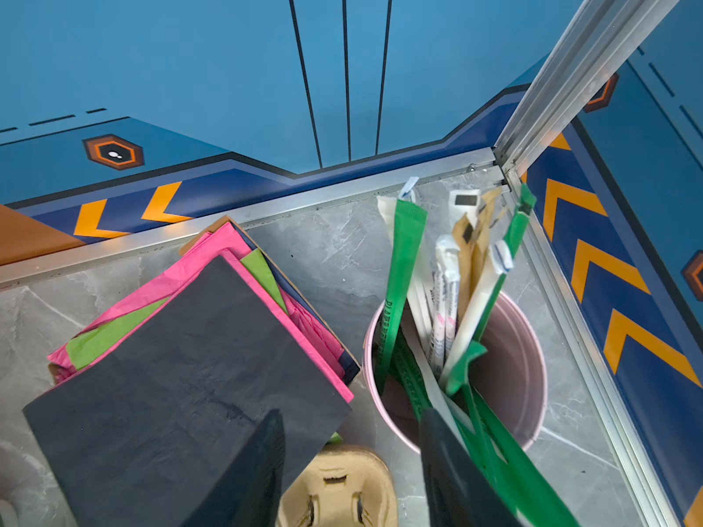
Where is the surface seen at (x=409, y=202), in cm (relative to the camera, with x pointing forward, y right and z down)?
(12.8, 2.5, -2.5)

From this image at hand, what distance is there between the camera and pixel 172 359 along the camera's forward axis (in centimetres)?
28.1

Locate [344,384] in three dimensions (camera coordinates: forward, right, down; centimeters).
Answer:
(25.6, -0.6, 9.6)

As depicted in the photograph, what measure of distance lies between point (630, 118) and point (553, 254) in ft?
0.565

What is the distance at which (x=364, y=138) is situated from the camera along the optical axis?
1.128 feet

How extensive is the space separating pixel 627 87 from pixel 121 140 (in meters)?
0.466

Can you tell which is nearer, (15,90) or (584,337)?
(15,90)

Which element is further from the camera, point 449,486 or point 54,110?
point 54,110

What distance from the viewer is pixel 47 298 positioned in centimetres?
34.9

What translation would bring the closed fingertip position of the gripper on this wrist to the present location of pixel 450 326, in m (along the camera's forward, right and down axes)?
(0.055, 0.051, -0.018)

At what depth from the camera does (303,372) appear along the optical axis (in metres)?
0.265

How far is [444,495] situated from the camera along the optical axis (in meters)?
0.076

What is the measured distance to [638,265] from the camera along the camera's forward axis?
29.9cm

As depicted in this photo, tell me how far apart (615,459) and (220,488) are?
39.2cm

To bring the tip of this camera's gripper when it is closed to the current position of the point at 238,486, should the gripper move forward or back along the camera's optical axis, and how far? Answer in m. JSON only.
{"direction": "back", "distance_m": 0.030}

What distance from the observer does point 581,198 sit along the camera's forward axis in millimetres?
345

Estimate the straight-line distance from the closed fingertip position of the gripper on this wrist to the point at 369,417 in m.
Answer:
0.232

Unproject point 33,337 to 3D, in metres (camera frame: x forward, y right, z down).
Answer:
(0.337, -0.360, 0.078)

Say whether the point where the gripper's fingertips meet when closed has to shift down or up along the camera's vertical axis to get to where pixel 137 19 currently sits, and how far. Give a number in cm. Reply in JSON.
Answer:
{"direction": "up", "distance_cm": 19.6}

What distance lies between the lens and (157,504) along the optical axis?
0.779 feet

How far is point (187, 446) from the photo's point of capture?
25.4cm

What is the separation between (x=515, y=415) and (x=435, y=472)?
129 millimetres

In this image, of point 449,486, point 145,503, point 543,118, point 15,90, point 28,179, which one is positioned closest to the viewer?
point 449,486

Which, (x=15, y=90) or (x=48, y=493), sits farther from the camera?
(x=48, y=493)

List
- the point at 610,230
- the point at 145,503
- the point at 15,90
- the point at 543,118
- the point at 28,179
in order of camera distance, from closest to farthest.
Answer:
the point at 15,90
the point at 145,503
the point at 28,179
the point at 610,230
the point at 543,118

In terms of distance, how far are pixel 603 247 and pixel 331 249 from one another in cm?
30.9

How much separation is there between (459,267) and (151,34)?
0.803 ft
